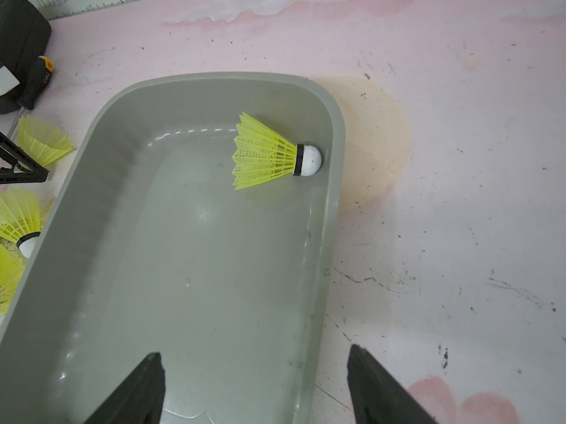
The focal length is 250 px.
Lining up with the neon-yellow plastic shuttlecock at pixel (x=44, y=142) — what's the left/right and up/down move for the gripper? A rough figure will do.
301 mm to the left, 21 mm up
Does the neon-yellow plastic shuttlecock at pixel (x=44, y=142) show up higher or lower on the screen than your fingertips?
higher
